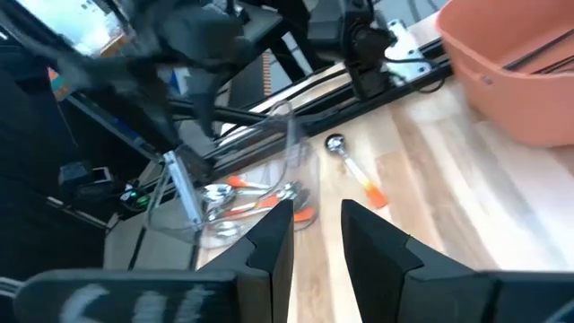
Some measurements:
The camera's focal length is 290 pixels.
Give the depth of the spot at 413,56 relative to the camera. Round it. 46 centimeters
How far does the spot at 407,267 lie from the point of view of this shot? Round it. 6 centimeters
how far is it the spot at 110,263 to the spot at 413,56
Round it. 252 centimeters
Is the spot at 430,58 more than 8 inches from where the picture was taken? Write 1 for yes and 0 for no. 1
